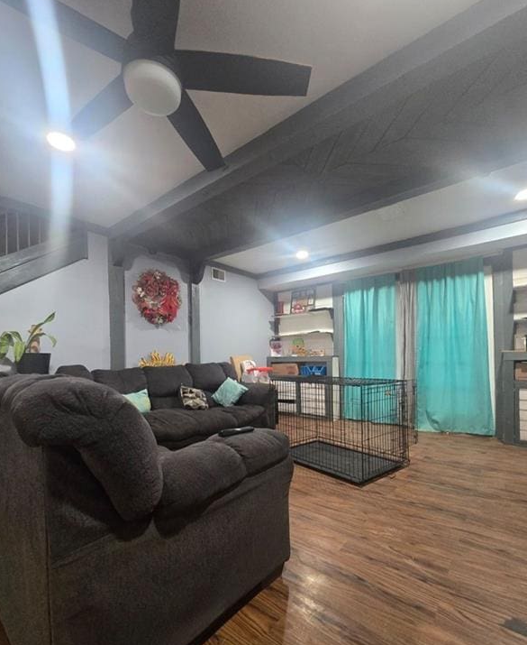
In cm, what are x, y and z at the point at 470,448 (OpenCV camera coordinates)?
(219, 134, 315)

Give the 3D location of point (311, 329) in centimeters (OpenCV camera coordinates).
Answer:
(85, 13, 529)

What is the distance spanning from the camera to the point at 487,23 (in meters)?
1.22

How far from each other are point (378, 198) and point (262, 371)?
8.74ft

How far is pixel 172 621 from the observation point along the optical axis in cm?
94

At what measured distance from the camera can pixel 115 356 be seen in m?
3.31

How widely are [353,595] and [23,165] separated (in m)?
3.36

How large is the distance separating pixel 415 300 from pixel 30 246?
177 inches

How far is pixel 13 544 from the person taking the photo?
97 centimetres

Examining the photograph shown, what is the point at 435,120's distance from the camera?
5.67 feet

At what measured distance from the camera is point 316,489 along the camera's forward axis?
226 centimetres

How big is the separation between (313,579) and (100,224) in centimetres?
352

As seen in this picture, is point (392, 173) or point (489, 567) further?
point (392, 173)

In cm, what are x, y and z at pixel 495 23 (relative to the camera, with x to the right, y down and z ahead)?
(93, -120, 120)

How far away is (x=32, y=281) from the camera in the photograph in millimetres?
2775

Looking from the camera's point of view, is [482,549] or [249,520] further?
[482,549]

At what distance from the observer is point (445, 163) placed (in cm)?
208

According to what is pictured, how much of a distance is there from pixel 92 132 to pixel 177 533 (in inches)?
77.0

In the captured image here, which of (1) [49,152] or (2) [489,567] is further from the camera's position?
(1) [49,152]

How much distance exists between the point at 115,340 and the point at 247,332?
224 cm

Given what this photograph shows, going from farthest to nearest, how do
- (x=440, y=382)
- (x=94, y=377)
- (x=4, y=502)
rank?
1. (x=440, y=382)
2. (x=94, y=377)
3. (x=4, y=502)

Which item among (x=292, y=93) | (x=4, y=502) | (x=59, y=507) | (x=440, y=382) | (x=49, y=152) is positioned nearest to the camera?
(x=59, y=507)

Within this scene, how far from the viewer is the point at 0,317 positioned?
2.58 m
